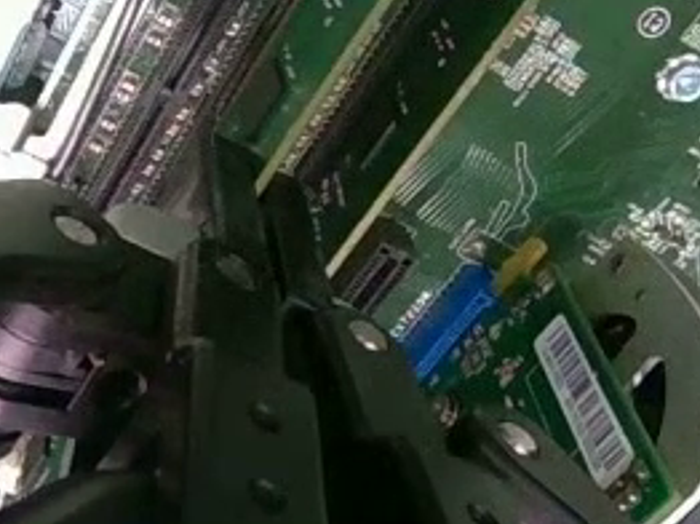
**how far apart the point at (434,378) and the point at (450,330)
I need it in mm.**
approx 9 mm

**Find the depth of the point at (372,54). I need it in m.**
Maybe 0.175 m.

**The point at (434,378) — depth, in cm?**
Somewhere near 19.9 cm.

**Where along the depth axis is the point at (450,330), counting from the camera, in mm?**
197 mm.

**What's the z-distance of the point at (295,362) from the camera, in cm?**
Somewhere near 12.5 cm.

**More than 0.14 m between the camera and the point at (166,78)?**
yes

